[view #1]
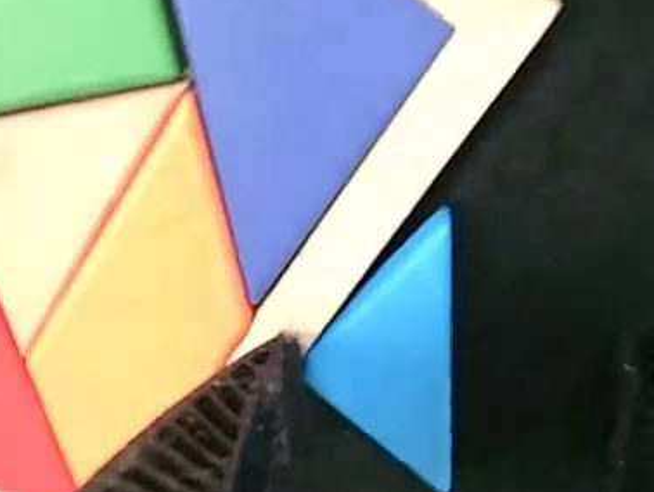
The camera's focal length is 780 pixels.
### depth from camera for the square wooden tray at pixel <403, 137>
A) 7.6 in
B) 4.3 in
B) 4.3 in

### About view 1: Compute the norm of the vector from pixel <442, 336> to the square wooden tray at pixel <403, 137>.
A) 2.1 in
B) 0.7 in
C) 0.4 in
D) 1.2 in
D) 1.2 in

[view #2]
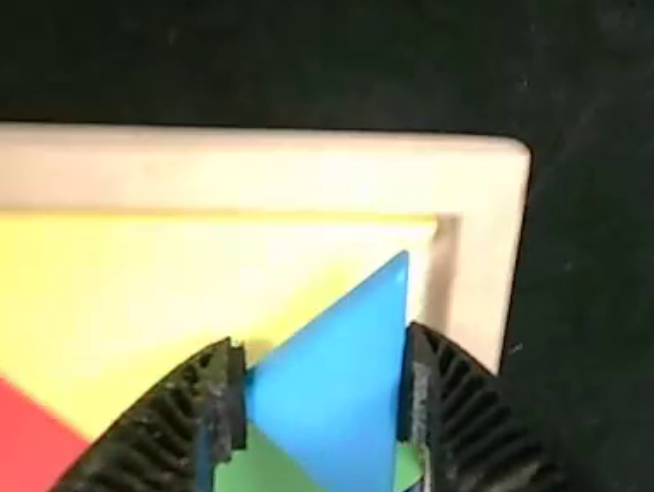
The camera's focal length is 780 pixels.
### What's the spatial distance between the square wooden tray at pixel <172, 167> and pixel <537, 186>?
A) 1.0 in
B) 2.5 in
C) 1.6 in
B) 2.5 in

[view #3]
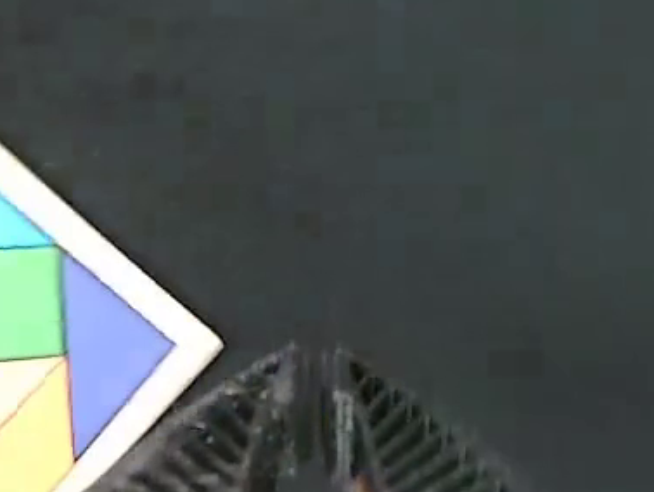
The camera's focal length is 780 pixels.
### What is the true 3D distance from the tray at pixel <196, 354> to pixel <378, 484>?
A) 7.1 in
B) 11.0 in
A) 7.1 in

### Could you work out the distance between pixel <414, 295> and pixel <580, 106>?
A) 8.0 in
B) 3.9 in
B) 3.9 in

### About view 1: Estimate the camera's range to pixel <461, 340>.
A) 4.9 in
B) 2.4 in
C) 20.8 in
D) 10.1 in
A) 4.9 in

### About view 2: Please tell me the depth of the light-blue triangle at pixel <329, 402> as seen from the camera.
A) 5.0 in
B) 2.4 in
A) 5.0 in

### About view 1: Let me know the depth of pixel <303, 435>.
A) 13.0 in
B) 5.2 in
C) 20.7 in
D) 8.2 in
B) 5.2 in

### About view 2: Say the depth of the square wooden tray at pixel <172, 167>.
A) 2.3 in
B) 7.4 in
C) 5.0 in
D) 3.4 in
C) 5.0 in

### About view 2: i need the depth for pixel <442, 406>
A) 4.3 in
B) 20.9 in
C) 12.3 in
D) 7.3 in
A) 4.3 in

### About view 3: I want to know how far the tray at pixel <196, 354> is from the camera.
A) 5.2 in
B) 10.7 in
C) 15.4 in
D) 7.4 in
B) 10.7 in

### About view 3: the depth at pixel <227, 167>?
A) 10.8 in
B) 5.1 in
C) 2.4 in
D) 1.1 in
A) 10.8 in

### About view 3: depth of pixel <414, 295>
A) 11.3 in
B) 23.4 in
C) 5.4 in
A) 11.3 in

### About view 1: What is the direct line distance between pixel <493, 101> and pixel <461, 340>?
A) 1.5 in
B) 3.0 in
A) 1.5 in

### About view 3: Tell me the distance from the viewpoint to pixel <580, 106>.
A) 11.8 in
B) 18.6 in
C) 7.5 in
A) 11.8 in

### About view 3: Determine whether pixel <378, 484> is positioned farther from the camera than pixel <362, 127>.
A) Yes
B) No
B) No

